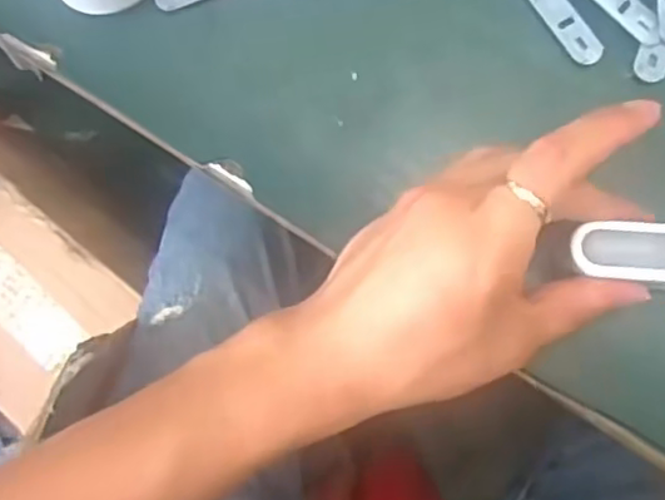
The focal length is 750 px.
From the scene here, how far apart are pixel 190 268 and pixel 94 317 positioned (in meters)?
0.11

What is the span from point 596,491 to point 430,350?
334 mm

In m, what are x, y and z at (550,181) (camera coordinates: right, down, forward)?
(0.078, -0.026, 0.272)

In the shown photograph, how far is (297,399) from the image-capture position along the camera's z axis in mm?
298

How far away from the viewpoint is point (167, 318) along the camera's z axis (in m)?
0.50

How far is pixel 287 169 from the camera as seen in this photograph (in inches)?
13.95

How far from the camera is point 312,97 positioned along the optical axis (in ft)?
1.17

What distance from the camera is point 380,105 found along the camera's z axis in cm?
35.4

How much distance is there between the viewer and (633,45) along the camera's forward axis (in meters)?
0.35

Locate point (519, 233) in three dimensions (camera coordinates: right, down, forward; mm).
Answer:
(67, -7, 274)

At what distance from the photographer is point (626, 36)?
34.8 cm

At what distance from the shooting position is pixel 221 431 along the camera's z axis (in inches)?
11.67

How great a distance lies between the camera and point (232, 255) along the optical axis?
507mm

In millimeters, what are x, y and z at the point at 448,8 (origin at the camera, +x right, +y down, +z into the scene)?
(57, -119, 355)
